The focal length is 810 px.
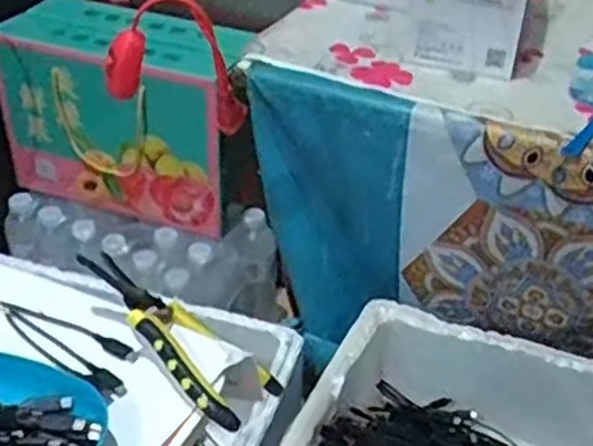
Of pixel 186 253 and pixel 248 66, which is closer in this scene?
pixel 248 66

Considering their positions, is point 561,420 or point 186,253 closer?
point 561,420

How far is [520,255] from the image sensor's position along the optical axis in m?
0.838

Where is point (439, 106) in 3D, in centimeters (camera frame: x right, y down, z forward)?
(14.1, -11.5, 79.8)

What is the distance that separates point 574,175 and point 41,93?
67.7 cm

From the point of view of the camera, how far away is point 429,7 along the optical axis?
32.72 inches

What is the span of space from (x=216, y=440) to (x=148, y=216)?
0.314 m

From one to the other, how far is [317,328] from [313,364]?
0.149ft

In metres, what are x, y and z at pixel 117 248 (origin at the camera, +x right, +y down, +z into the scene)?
(-0.237, 0.035, 1.096)

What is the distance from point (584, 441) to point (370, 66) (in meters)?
0.471

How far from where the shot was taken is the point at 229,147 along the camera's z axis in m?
1.081

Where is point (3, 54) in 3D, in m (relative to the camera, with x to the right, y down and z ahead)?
(-0.367, -0.210, 1.062)

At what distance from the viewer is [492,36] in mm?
815

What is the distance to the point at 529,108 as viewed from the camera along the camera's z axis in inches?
33.18

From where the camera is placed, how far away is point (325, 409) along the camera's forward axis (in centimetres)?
78.5

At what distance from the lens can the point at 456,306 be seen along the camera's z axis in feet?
3.040

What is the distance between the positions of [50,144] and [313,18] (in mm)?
409

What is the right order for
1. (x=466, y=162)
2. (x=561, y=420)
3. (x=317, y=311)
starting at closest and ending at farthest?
(x=466, y=162) → (x=561, y=420) → (x=317, y=311)

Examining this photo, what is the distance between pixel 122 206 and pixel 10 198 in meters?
0.163

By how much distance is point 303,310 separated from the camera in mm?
1020

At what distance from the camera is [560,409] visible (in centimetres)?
86.5

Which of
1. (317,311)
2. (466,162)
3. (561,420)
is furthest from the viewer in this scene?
(317,311)
